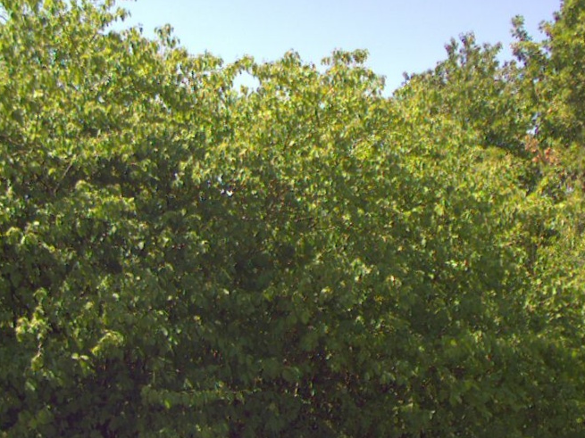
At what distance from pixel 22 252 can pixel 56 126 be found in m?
0.95

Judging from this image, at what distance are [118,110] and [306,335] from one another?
7.44 feet

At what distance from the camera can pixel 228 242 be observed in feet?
22.6

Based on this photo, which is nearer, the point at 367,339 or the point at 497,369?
the point at 367,339

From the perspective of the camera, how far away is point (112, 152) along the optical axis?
6.26m

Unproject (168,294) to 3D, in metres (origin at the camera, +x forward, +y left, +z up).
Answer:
(6.72, 0.97, -0.56)

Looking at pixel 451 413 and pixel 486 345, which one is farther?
pixel 451 413

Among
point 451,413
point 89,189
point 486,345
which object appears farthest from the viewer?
point 451,413

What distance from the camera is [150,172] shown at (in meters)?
7.30

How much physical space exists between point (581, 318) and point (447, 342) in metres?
2.51

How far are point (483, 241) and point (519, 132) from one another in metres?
5.67

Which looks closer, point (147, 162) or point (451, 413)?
point (147, 162)

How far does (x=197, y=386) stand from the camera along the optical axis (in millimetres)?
6142

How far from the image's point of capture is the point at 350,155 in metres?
8.26

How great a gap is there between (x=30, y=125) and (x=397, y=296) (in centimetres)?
304

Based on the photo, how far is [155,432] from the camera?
6.06m

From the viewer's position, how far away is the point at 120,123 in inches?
262

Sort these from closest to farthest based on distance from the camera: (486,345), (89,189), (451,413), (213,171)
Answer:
(89,189) < (213,171) < (486,345) < (451,413)

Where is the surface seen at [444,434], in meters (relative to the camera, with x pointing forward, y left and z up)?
(7.59, -1.26, -1.77)

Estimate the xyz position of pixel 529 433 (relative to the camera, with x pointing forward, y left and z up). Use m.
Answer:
(8.95, -2.30, -2.04)

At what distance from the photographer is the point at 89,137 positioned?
6206mm

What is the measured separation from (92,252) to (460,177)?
3.48 m

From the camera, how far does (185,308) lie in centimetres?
696
